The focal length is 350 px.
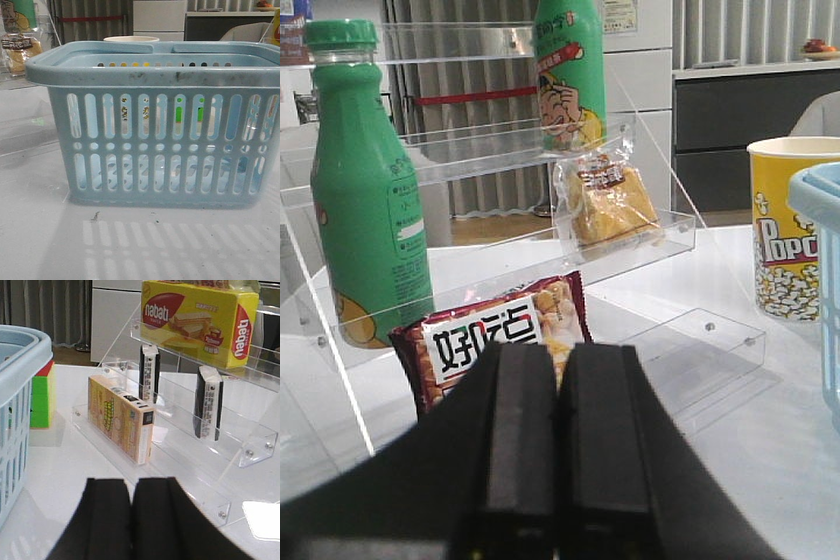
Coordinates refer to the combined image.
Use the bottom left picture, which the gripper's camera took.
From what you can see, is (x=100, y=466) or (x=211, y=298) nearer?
(x=211, y=298)

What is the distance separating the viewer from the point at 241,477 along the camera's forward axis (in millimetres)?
497

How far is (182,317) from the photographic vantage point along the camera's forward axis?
48.7 centimetres

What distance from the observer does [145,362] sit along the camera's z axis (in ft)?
1.579

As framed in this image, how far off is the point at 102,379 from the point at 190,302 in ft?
0.580

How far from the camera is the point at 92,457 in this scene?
0.509 meters

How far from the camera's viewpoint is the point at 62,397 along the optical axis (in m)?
0.698

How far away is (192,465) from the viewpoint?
51.1cm

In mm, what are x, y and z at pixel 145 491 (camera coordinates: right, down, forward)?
(2, 21, 105)

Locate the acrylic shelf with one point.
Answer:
(235, 425)

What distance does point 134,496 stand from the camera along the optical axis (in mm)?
105

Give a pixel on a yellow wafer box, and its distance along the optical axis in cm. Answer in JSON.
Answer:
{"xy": [199, 310], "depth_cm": 45.9}

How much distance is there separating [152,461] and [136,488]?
40.3 cm

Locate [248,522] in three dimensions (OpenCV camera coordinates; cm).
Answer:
(12.2, 11.7, 41.3)

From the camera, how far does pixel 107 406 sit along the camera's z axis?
0.524 metres

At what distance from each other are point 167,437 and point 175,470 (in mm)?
97

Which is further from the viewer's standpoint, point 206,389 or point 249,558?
point 206,389

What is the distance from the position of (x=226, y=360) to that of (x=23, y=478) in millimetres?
283

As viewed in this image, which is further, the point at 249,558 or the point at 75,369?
the point at 75,369
